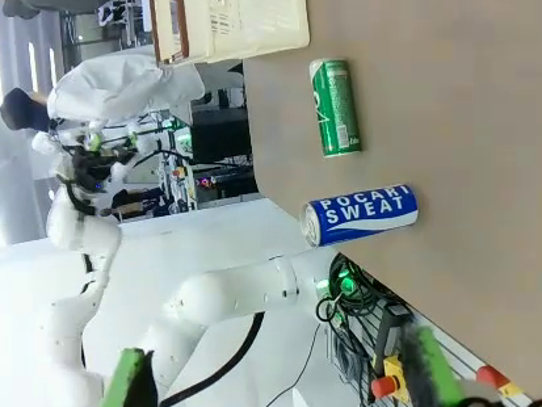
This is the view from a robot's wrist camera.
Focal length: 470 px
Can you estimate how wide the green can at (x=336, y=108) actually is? The span of the green can at (x=336, y=108) from edge to edge is 5.6 centimetres.
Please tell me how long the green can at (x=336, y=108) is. The longest side of the green can at (x=336, y=108) is approximately 12.9 centimetres.
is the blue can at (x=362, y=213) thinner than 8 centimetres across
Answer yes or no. yes
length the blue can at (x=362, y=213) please End to end, the blue can at (x=362, y=213) spans about 13.8 centimetres.
